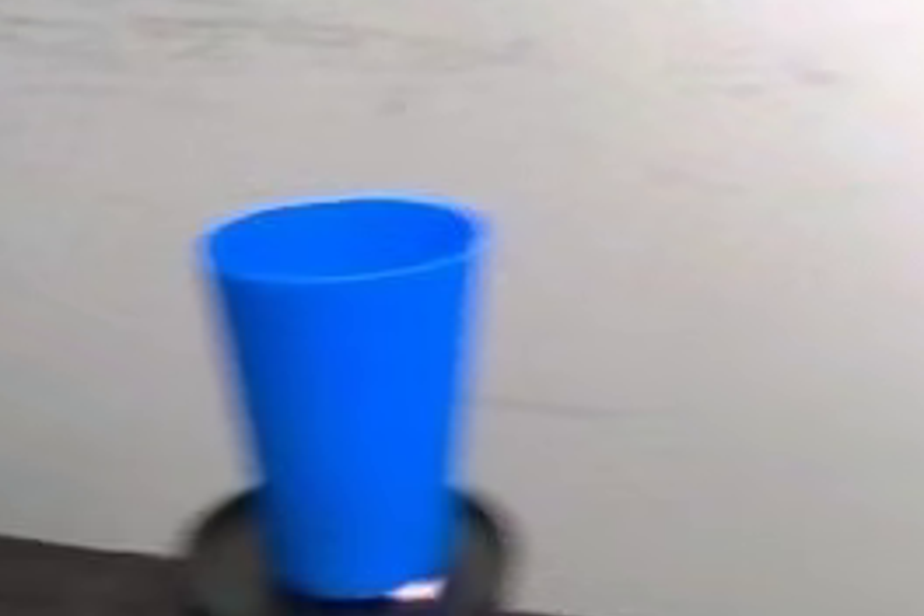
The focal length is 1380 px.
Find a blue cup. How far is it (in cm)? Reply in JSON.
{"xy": [344, 295], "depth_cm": 27.9}
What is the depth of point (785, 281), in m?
0.658
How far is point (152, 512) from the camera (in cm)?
86.3
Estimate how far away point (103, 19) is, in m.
0.723
